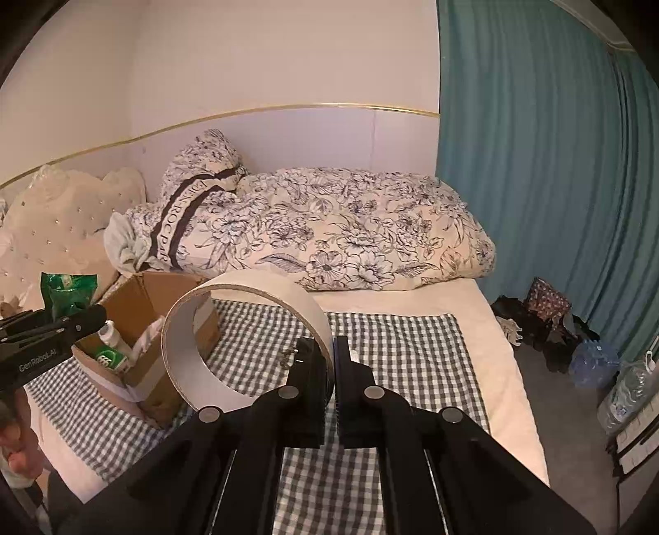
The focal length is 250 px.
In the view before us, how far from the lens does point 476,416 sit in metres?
0.32

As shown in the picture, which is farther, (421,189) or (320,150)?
(320,150)

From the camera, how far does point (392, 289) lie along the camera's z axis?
2.229 feet

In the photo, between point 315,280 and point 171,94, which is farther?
point 171,94

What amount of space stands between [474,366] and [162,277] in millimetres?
687

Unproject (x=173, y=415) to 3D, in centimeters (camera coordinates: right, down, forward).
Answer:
(-26.9, 24.0, 32.8)

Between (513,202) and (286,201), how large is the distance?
4.167 feet

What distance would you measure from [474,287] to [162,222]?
98.6 cm

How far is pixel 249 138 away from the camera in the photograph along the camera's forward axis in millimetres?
1207

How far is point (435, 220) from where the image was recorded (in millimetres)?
717

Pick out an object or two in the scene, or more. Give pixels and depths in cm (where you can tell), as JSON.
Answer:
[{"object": "wide white tape ring", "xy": [247, 341]}, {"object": "box", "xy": [157, 296], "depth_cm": 50.7}]

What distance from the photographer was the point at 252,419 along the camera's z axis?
0.200ft

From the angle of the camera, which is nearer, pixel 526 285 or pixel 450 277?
pixel 450 277

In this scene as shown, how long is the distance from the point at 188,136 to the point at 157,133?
31.9 centimetres

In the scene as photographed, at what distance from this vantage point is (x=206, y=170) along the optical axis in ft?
2.75

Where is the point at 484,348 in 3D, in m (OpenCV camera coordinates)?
(0.340, 0.158, 0.467)

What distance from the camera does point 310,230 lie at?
2.274 feet

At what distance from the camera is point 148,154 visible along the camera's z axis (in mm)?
1329
